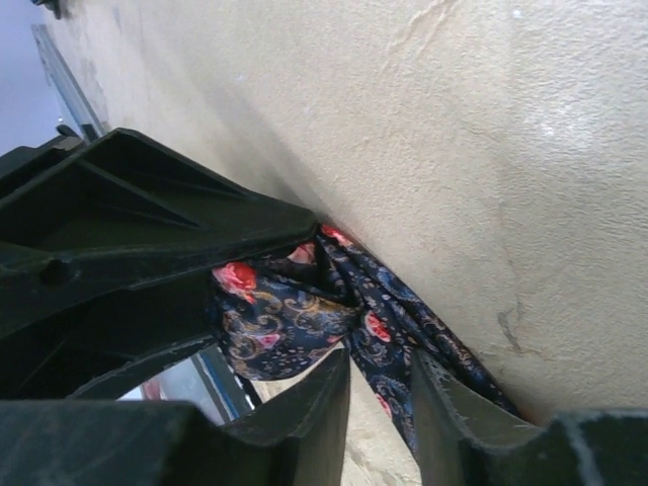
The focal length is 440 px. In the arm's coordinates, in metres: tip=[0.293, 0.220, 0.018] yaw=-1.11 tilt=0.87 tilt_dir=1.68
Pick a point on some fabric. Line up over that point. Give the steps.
Fabric: at (298, 303)
Going straight down, the gripper lands at: (394, 347)
Gap right in the picture ≈ -0.030 m
Gap up in the picture ≈ 0.012 m
Picture right, in the arm's axes = (cos(yaw), sin(yaw)) = (cos(-1.11), sin(-1.11)) = (0.445, -0.896)
Picture up, in the arm's axes = (-sin(yaw), cos(yaw)) = (0.896, 0.445)
Move = gap right * picture right + gap up * picture up = -0.030 * (0.445, -0.896) + 0.012 * (0.896, 0.445) = (-0.003, 0.032) m
Target = tip + move = (0.293, 0.220) + (-0.003, 0.032) = (0.290, 0.252) m
Distance to move = sqrt((-0.003)^2 + 0.032^2) = 0.032 m
Lined up before moving (within 0.02 m)? 0.032 >= 0.02, so no
